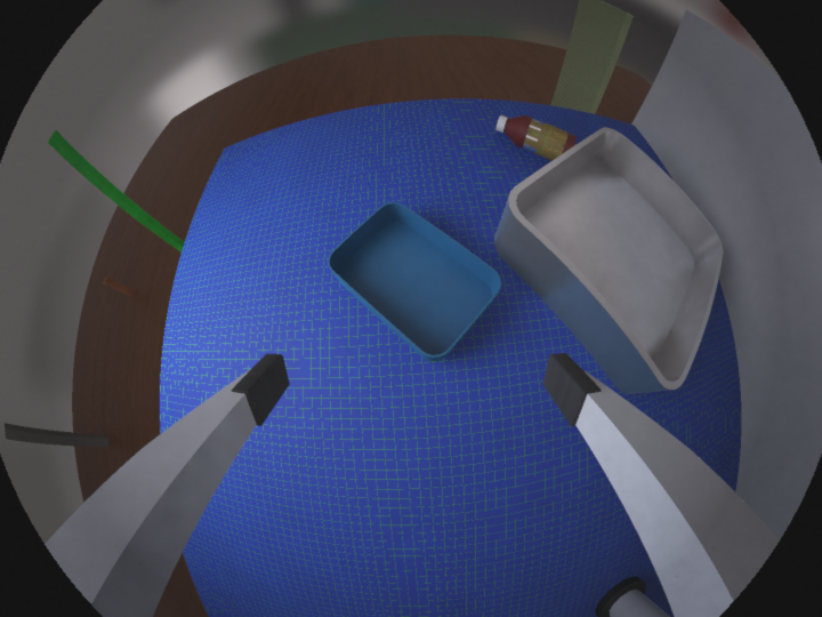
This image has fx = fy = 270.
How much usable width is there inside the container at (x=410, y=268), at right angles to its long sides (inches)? 4
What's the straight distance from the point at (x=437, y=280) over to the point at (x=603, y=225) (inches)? 11
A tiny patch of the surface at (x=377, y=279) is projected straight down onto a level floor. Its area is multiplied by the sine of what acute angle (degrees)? 90
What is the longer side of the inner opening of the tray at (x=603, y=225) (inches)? 13
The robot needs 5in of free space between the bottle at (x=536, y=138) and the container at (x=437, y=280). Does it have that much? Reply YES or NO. YES
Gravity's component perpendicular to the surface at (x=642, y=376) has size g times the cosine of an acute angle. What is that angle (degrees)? 90
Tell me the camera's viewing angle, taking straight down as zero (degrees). 18
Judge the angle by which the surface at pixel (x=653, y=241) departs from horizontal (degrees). 0
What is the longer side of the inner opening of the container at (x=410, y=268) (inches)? 7
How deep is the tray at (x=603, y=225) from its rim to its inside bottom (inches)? 3
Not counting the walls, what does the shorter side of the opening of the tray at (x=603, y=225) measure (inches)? 11
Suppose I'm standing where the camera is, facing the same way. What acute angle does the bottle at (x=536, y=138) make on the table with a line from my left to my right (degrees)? 28
